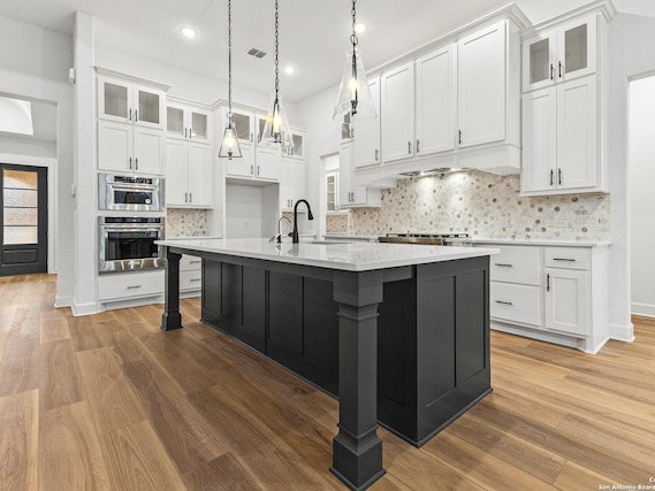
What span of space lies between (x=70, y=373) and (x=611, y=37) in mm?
5024

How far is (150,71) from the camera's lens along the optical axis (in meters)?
5.04

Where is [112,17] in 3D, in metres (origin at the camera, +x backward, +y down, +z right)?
(-4.02, -2.60, -2.46)

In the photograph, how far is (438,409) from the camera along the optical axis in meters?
1.69

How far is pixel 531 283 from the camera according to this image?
3.04 meters

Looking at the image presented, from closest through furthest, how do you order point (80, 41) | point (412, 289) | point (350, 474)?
point (350, 474), point (412, 289), point (80, 41)

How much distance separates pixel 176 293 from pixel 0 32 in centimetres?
359

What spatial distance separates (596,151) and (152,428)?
3.69 m

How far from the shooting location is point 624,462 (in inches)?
56.7

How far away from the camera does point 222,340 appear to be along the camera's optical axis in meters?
3.06

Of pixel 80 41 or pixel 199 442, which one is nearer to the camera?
pixel 199 442

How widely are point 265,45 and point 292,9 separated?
88 centimetres

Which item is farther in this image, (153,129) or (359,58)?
(153,129)

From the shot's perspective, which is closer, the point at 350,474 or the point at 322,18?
the point at 350,474

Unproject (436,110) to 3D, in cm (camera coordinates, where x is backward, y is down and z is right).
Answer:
(-378, -145, 118)

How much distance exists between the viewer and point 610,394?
2039 mm

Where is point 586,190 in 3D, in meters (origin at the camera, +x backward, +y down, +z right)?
(-2.94, -0.47, 2.18)

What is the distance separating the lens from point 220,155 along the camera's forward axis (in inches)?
128

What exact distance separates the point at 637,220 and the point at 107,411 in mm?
5223

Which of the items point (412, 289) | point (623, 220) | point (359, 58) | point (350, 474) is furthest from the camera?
point (623, 220)

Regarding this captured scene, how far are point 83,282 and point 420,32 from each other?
501 cm

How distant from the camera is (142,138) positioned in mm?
4402

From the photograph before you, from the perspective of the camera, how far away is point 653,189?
3.83m
